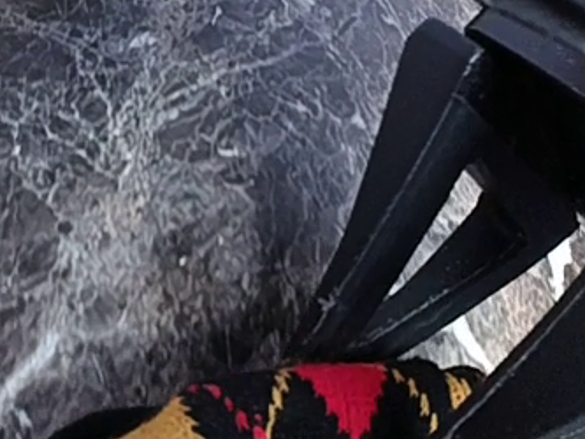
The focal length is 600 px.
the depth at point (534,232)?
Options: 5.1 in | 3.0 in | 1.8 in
5.1 in
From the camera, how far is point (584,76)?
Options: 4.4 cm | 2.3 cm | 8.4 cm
8.4 cm
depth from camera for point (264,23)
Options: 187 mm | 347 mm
187 mm
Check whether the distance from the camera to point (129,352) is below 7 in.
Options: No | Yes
Yes
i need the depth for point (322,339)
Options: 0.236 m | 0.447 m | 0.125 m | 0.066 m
0.125 m
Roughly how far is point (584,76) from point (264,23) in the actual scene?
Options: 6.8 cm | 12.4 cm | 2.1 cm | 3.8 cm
12.4 cm
